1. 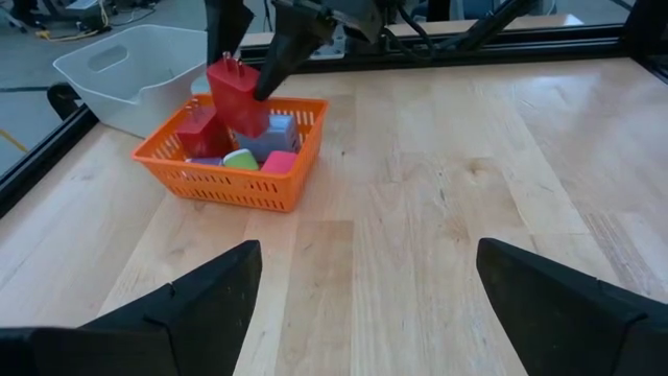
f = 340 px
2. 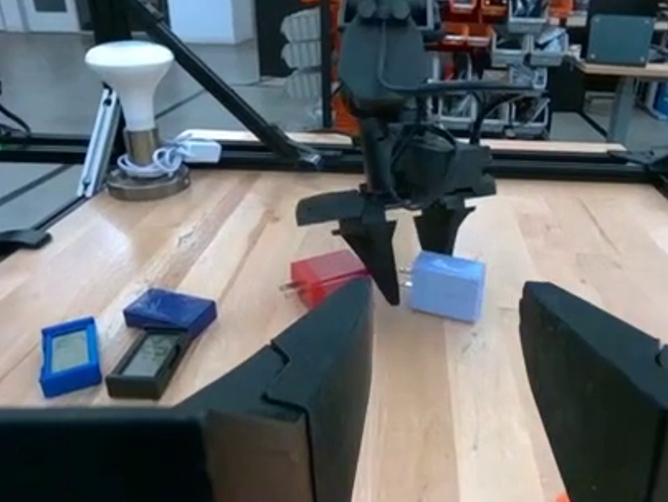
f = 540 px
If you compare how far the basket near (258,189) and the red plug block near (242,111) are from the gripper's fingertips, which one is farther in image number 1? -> the red plug block
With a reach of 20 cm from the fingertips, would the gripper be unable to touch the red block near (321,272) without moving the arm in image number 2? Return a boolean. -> true
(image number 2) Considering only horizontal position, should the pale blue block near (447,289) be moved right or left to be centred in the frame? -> left
